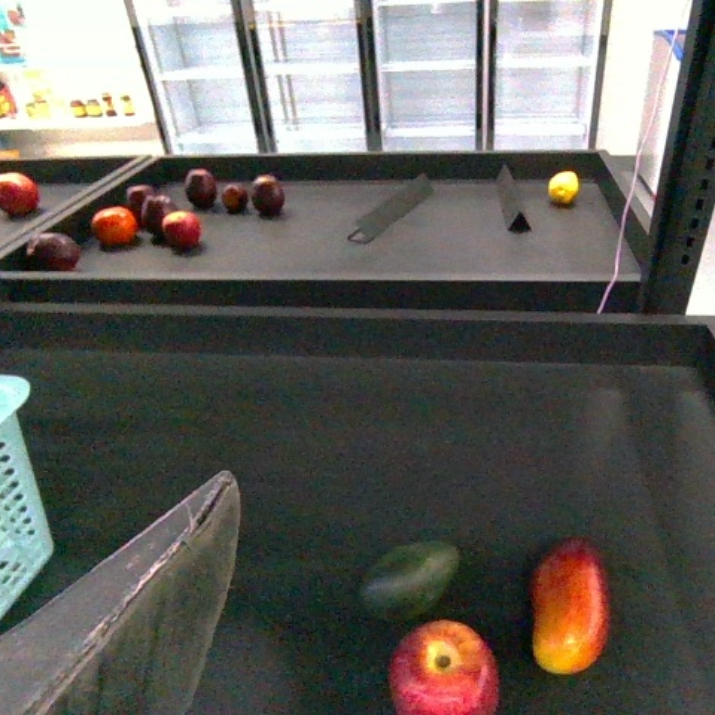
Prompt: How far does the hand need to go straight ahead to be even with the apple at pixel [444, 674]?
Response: 177 mm ahead.

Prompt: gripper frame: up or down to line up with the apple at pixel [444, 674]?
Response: You'd move down.

